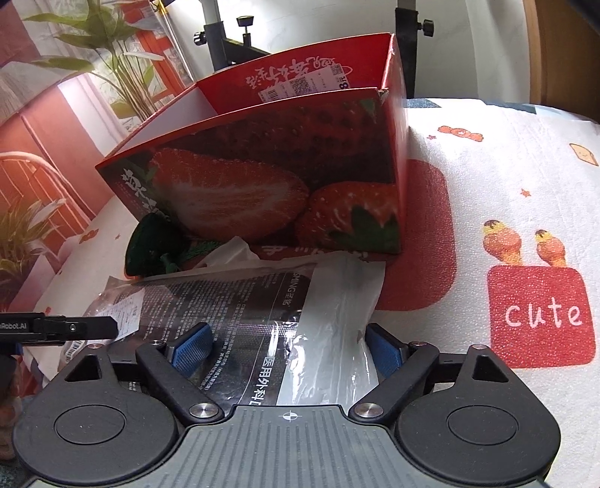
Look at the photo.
I'd like the distance from the camera to the spot @ 308,33. Round it.
=> About 81 cm
How far into the scene is the spot at 204,130, counting from the camera? Round it.
=> About 17 cm
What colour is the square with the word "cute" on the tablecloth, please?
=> Red with white lettering
Tell me how far into the scene the spot at 451,170 sits, measured from the camera. Round it.
=> About 24 cm
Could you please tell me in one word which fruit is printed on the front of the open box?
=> Strawberries
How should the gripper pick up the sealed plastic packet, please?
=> Gently, pinching it by an edge
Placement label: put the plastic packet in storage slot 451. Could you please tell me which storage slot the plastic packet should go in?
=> The plastic packet should go in storage slot 451.
dist the green plant @ 124,71 to the spot @ 308,33? Round it.
=> About 71 cm
